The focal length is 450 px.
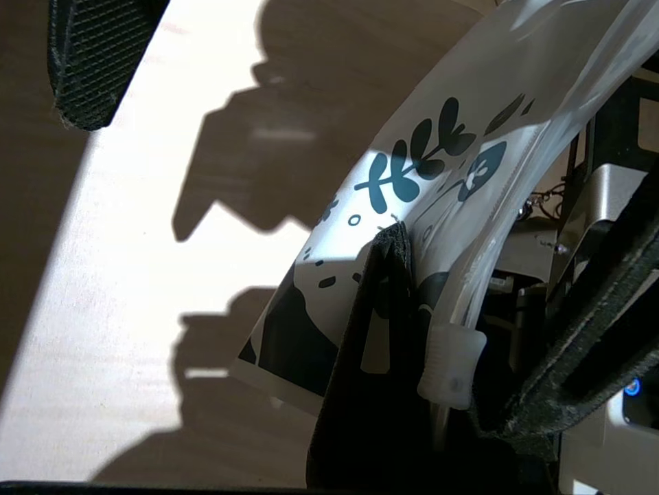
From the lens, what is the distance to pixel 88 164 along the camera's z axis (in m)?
0.219

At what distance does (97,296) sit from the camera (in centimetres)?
20.8

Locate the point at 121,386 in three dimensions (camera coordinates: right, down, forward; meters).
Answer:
(-0.090, 0.061, 0.203)

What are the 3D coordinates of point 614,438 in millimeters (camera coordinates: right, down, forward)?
(203, 137, 297)

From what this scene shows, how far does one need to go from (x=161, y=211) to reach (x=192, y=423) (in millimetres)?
99

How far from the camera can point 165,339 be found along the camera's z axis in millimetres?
210

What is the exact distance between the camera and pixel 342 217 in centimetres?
14.4

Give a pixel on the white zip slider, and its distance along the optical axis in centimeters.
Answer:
[451,367], 7.3 centimeters

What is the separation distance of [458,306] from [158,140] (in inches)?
7.54

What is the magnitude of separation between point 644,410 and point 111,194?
43.8cm

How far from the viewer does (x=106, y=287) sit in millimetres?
210

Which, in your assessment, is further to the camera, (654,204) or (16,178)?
(16,178)

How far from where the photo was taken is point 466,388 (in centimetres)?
7.1

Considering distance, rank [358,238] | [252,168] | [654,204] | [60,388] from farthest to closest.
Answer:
[252,168], [60,388], [358,238], [654,204]

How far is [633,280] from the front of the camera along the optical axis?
2.13 inches

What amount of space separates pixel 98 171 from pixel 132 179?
0.049 ft

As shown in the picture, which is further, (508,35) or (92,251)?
(92,251)

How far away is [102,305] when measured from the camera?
208 mm
